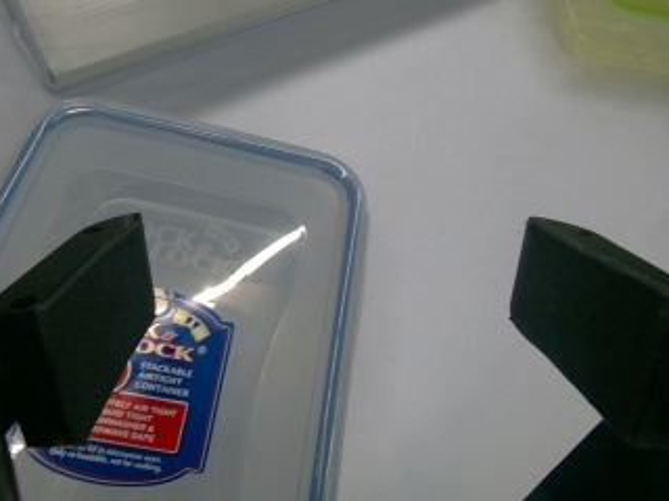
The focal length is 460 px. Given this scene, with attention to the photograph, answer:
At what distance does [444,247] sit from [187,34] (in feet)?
0.621

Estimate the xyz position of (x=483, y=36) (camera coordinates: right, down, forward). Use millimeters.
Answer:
(106, -152, 329)

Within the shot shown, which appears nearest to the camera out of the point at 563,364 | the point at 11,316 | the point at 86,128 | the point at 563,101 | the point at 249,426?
the point at 11,316

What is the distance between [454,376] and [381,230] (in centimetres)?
8.1

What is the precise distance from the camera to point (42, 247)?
7.78 inches

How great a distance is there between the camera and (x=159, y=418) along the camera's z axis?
0.598 ft

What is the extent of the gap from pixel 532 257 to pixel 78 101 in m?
0.237

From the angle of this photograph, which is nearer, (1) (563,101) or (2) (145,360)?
(2) (145,360)

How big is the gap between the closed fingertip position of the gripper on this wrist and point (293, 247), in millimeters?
122

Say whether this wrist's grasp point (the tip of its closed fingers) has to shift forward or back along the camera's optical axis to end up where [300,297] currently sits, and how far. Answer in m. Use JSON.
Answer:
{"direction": "forward", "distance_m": 0.111}

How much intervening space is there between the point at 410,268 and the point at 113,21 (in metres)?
0.214

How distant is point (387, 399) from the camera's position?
20.9 cm

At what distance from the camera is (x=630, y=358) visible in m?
0.077

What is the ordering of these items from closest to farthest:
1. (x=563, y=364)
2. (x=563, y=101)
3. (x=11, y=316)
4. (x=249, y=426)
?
(x=11, y=316) → (x=563, y=364) → (x=249, y=426) → (x=563, y=101)

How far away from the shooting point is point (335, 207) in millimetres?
244

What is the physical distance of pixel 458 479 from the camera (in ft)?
0.662

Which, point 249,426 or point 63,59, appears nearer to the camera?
point 249,426

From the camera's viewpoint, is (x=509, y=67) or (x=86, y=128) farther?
(x=509, y=67)

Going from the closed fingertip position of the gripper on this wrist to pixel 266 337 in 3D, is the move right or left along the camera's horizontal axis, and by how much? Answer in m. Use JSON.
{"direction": "left", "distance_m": 0.029}

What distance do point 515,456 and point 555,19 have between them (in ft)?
1.049

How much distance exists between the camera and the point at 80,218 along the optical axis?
208mm

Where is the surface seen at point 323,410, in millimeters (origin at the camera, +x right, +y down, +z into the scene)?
(-5, 70, 200)

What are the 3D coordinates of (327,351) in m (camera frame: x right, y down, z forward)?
(-0.004, 0.047, 0.211)

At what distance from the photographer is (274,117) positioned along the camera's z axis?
25.8 cm

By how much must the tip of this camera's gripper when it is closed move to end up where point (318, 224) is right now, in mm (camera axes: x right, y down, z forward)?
(-6, -9, 129)

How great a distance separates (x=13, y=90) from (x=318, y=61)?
0.564ft

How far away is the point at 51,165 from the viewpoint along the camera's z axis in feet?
0.703
